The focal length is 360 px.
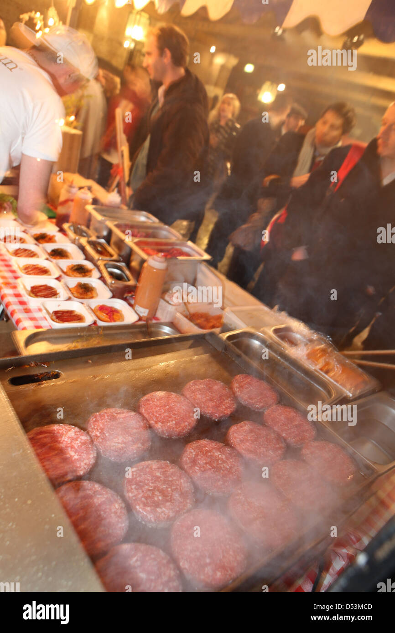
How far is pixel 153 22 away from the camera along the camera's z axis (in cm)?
682

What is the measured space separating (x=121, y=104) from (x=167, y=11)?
1.78 meters

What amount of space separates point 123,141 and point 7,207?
9.63ft

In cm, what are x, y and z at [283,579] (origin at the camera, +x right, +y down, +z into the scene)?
(33, 100, 136)

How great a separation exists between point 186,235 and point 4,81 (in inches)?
154

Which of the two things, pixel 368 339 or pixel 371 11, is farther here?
pixel 368 339

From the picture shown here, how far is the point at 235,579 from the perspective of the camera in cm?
125

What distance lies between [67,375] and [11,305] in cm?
90

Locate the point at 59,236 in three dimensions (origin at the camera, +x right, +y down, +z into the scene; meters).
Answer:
(-1.38, -0.80, 3.54)

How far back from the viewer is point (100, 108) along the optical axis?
7.21 metres

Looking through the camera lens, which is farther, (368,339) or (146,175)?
(146,175)

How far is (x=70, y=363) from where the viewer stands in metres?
1.87

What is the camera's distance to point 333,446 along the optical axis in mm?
1888

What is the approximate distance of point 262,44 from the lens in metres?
6.17

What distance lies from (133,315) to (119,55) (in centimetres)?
712

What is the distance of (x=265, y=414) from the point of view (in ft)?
6.81

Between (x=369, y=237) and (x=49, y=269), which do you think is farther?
(x=369, y=237)

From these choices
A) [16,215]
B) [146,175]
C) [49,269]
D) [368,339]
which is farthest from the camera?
[146,175]

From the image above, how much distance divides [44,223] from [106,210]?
632 mm

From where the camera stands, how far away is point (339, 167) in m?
4.42

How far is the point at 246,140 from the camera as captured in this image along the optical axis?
5.95 meters

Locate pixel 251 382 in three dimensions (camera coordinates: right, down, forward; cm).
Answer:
(33, 40, 216)

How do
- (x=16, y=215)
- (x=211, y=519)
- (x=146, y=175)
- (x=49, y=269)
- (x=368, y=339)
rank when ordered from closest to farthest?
1. (x=211, y=519)
2. (x=49, y=269)
3. (x=16, y=215)
4. (x=368, y=339)
5. (x=146, y=175)
